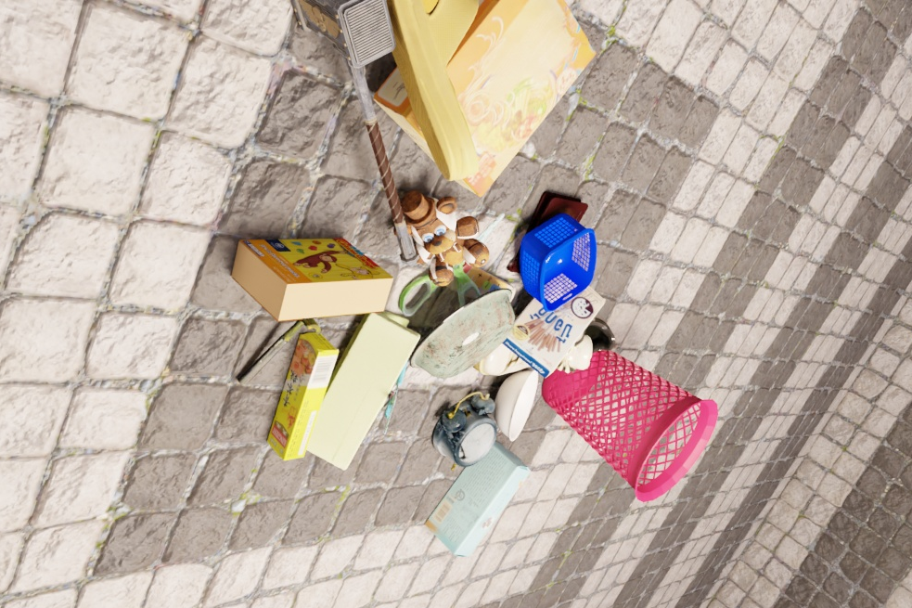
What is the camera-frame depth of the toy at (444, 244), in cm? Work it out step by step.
Edges: (408, 190), (448, 284)
Actual size parallel to the image plane ≈ 11.4 cm
Size in the image = √((448 - 408)² + (284 - 190)²) = 102 px
Focal length ≈ 850 px
Distance from the camera = focal length · actual size / size in the image = 850 · 11.4 / 102 = 95.0 cm
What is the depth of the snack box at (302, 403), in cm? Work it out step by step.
Edges: (321, 333), (283, 459)
Actual size parallel to the image plane ≈ 14.8 cm
Size in the image = √((321 - 283)² + (459 - 333)²) = 132 px
Distance from the camera = focal length · actual size / size in the image = 850 · 14.8 / 132 = 95.3 cm
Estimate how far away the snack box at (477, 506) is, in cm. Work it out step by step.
Edges: (511, 452), (444, 545)
Actual size parallel to the image plane ≈ 17.8 cm
Size in the image = √((511 - 444)² + (545 - 452)²) = 115 px
Distance from the camera = focal length · actual size / size in the image = 850 · 17.8 / 115 = 131.6 cm
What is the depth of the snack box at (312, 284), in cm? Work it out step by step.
Edges: (233, 279), (392, 276)
Actual size parallel to the image plane ≈ 15.7 cm
Size in the image = √((392 - 233)² + (279 - 276)²) = 159 px
Distance from the camera = focal length · actual size / size in the image = 850 · 15.7 / 159 = 83.9 cm
